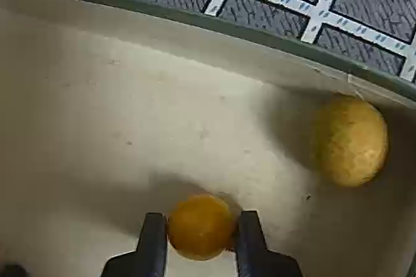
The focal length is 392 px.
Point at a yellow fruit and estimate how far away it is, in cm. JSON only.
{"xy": [202, 225], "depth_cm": 11.5}
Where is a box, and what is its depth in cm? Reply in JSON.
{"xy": [145, 75], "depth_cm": 15.2}
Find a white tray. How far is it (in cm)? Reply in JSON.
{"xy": [208, 18], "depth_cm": 11.6}
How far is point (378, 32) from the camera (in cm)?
13.1
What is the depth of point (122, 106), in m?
0.152
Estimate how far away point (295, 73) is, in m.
0.119
